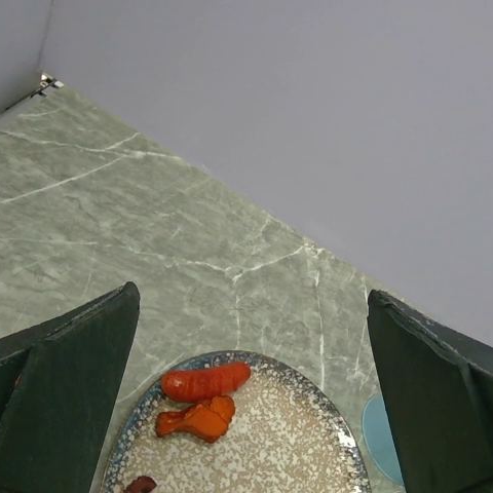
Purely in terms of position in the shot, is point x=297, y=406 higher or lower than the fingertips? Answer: Point x=297, y=406 is lower in the shot.
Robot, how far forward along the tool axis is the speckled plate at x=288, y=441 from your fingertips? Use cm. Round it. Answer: 3 cm forward.
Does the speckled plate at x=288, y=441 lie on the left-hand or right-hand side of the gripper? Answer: From what I can see, right.
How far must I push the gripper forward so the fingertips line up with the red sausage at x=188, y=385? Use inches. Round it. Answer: Something like 2 in.
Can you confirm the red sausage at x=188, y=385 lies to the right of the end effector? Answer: No.
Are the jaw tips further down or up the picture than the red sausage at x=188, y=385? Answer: In the picture, the jaw tips appear further up.
